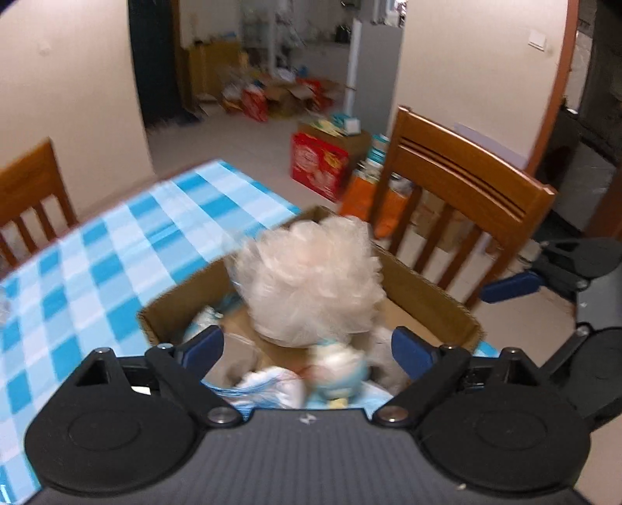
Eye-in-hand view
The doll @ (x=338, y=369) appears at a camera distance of 0.22 m.
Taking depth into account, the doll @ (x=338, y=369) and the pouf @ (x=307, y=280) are 0.07 m apart.
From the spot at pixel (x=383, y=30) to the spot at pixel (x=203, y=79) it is 2.31 m.
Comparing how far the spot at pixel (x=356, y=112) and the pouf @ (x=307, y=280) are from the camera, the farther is the spot at pixel (x=356, y=112).
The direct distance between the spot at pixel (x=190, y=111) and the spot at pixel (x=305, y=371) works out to 3.68 m.
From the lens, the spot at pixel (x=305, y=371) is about 0.27 m away.
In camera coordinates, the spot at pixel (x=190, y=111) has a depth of 3.03 m.
